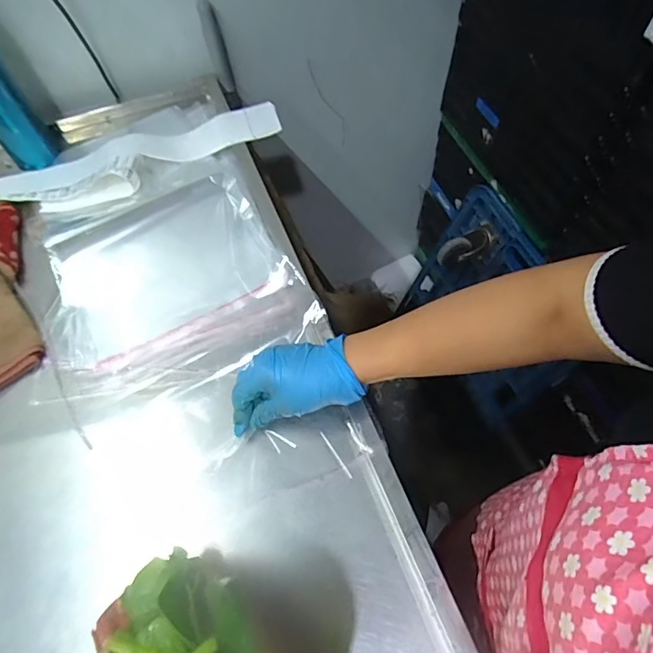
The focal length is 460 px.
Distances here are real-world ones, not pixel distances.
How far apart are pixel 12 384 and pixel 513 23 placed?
2.878 ft

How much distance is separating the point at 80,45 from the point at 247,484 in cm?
64.6

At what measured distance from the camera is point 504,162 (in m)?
0.880

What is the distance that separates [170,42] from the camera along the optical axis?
71.8cm

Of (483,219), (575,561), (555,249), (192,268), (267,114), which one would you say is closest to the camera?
(575,561)

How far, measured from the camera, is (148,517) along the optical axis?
45.4cm

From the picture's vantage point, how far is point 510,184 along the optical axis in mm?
885

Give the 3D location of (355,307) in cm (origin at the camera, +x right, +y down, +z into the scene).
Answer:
(7.3, -4.9, 116.1)

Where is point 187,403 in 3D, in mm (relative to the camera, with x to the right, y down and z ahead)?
(-152, 84, 501)

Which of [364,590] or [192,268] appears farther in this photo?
[192,268]

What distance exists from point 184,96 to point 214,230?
0.968 ft

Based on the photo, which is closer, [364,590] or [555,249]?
[364,590]

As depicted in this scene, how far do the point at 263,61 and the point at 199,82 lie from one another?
0.579 ft

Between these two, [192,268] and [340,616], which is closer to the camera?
[340,616]

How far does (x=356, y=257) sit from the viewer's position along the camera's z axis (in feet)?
4.377

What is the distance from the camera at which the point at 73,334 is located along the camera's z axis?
542 millimetres

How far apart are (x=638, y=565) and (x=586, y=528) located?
0.112 ft

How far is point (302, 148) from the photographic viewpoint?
1001mm

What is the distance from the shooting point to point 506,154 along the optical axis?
0.865m

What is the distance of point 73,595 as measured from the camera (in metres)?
0.420

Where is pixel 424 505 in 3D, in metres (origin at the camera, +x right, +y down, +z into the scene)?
(0.253, 0.459, 1.177)

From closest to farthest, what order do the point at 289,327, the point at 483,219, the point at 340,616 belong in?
the point at 340,616, the point at 289,327, the point at 483,219

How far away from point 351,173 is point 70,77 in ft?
1.917
